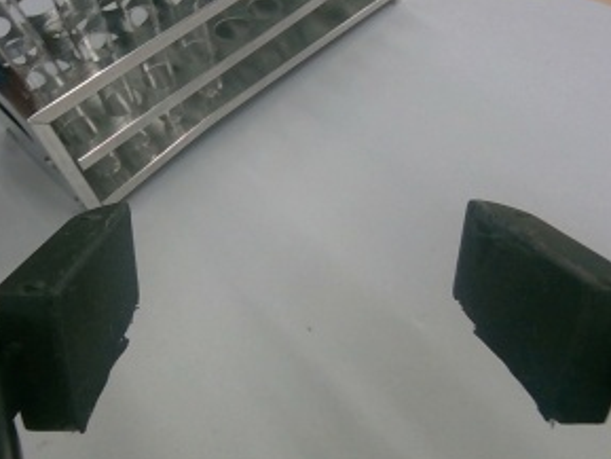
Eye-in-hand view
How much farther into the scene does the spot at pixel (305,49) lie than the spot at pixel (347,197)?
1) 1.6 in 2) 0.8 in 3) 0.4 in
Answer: 1
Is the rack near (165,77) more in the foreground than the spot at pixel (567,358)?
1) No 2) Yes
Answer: 1
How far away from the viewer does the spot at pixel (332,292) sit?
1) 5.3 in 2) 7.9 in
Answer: 2
